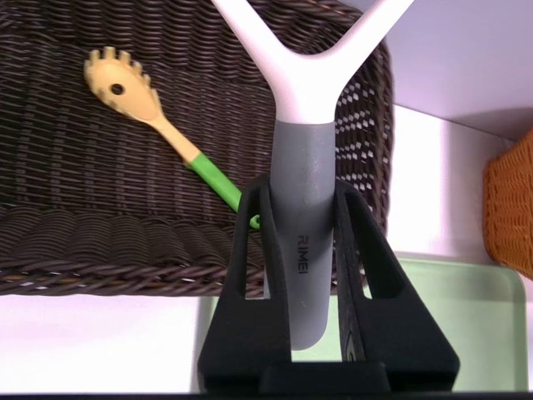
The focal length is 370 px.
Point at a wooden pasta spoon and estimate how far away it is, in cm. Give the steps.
Location: (136, 109)
Edge pixels: (90, 55), (234, 183)
Size in pixels = √((234 - 90)² + (183 - 55)²) = 193 px
Physical size ≈ 14.4 cm
Depth = focal length × physical size / size in pixels = 370 × 14.4 / 193 = 27.6 cm
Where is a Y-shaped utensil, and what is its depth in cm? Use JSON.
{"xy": [302, 162], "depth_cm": 13.8}
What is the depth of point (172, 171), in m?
0.29
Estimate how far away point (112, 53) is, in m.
0.27
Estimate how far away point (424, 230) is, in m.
0.41
